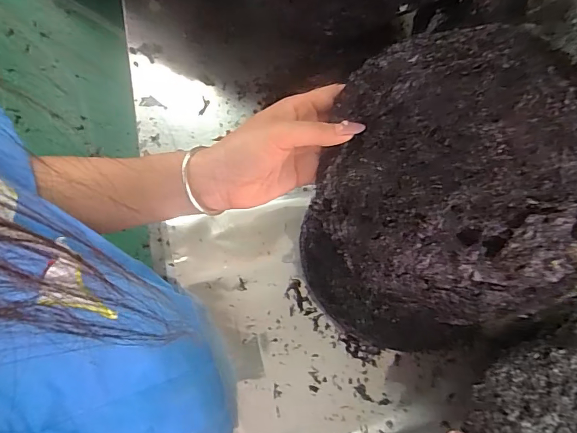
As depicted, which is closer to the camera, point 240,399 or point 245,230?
point 240,399

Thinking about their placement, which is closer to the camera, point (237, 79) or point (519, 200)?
point (519, 200)

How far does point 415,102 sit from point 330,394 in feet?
1.036

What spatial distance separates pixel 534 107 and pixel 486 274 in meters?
0.125

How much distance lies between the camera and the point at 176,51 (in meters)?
0.572

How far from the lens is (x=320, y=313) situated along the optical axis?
1.595 ft

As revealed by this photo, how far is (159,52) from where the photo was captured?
56.9 centimetres

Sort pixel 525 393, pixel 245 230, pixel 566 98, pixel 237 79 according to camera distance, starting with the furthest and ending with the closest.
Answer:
pixel 237 79
pixel 245 230
pixel 525 393
pixel 566 98

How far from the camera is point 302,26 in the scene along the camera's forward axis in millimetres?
561

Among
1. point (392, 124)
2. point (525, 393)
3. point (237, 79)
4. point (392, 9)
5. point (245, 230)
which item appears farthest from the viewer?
point (237, 79)

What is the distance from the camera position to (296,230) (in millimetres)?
507

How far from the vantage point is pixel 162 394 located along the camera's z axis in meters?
0.283

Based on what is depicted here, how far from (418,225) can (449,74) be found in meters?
0.112

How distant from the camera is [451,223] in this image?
0.330m

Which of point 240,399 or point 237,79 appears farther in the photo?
point 237,79

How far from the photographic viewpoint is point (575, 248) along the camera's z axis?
0.313m

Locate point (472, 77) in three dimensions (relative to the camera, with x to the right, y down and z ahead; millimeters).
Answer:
(126, -95, 300)

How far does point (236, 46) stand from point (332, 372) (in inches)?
17.15

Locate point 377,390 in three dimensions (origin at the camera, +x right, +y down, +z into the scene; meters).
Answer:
(0.096, 0.189, 0.469)

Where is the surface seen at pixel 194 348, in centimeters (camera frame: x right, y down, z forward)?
(-7.7, 10.7, 34.2)

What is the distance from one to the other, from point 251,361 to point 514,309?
26.5cm

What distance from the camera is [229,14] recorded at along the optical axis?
581mm

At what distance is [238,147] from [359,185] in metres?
0.103
